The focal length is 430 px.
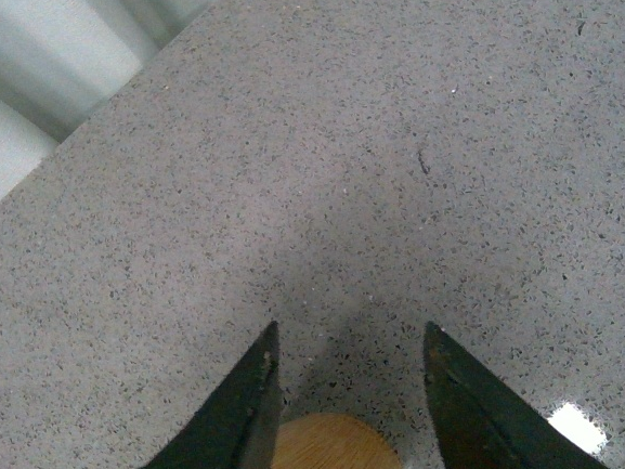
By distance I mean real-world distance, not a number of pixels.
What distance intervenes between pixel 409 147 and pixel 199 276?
15.2 centimetres

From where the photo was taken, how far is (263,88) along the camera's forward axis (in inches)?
11.89

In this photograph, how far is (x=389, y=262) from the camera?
24.5 centimetres

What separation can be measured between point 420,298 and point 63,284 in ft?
0.775

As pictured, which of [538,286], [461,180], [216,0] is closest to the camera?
[538,286]

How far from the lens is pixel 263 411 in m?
0.070

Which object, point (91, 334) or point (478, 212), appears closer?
point (478, 212)

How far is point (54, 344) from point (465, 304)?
0.257 meters

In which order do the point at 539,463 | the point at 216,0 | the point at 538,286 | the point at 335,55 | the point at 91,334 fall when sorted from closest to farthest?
the point at 539,463 → the point at 538,286 → the point at 91,334 → the point at 335,55 → the point at 216,0

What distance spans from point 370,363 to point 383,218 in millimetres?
83

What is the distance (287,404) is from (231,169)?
152 mm

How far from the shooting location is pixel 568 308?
0.218 m

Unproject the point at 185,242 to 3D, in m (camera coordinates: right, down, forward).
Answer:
(-0.082, 0.005, 0.279)

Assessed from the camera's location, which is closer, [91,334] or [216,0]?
[91,334]

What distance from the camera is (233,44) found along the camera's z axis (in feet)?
1.052

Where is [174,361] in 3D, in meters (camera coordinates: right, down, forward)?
(-0.082, 0.076, 0.256)

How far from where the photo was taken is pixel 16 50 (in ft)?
0.967

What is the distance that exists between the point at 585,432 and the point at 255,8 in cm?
34.0

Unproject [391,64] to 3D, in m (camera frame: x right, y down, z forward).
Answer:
(0.052, -0.112, 0.283)

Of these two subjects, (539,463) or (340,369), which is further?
(340,369)

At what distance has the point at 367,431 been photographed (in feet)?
0.694

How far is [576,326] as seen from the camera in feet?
0.704

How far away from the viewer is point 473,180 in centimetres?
24.8
